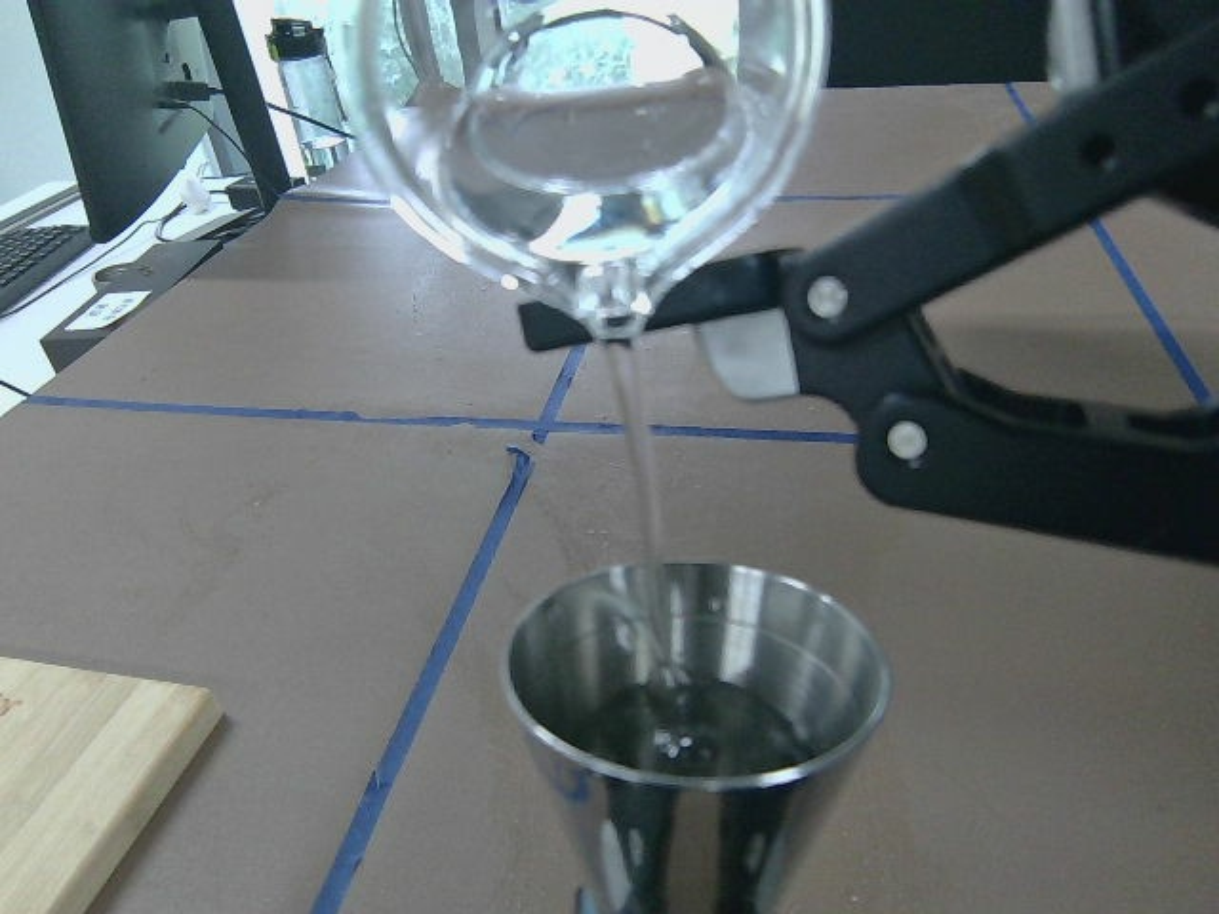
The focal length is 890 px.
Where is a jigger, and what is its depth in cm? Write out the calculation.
Position in the image: (667, 842)
Edges: (528, 738), (865, 738)
Span in pixels = 865 - 528 = 337 px
Physical span: about 5.9 cm
Distance = focal length * physical span / span in pixels = 890 * 5.9 / 337 = 15.6 cm
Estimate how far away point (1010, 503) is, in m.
0.109
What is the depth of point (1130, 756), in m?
0.344
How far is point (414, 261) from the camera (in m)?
0.800
